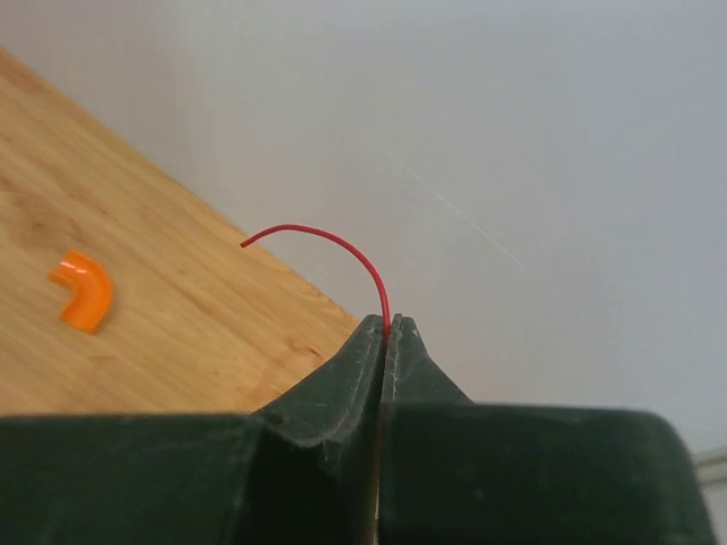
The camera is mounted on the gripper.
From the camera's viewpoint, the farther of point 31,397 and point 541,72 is point 31,397.
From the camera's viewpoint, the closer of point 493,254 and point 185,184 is point 493,254.
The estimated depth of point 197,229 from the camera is 60.7 cm.
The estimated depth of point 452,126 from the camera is 43.1 cm.
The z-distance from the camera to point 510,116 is 40.3 cm.
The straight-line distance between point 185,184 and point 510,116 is 41.5 cm.
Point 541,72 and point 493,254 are 18.9 cm apart.
